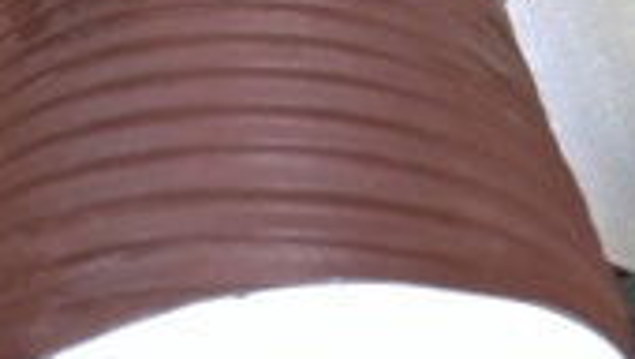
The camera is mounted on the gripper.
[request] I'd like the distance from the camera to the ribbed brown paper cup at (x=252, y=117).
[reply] 5.8 centimetres
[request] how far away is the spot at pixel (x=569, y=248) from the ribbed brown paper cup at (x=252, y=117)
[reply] 2.8 centimetres
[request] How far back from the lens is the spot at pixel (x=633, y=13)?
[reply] 18.8 centimetres
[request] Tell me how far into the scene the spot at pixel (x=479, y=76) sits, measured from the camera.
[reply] 7.2 centimetres
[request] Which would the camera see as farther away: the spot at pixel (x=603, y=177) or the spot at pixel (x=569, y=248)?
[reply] the spot at pixel (x=603, y=177)
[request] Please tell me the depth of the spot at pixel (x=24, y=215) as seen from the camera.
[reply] 5.6 centimetres
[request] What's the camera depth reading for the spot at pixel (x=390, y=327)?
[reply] 5.1 centimetres
